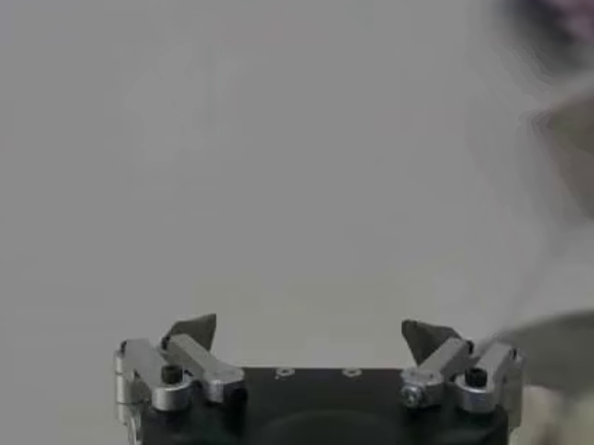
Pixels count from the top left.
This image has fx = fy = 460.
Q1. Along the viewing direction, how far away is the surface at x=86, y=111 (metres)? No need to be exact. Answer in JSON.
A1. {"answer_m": 0.56}

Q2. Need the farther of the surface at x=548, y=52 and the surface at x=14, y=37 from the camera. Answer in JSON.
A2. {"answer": "surface at x=548, y=52"}

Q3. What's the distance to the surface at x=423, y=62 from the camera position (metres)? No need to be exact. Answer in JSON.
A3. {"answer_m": 0.77}

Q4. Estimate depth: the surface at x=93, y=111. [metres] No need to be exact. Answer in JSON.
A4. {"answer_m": 0.56}

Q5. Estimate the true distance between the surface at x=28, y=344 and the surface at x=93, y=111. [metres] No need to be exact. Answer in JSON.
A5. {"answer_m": 0.28}

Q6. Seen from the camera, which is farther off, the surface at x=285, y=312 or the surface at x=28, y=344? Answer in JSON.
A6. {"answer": "surface at x=285, y=312"}

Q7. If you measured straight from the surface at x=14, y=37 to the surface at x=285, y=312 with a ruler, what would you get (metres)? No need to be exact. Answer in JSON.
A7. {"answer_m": 0.48}

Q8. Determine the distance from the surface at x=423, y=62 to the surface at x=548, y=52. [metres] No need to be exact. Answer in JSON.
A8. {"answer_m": 0.32}

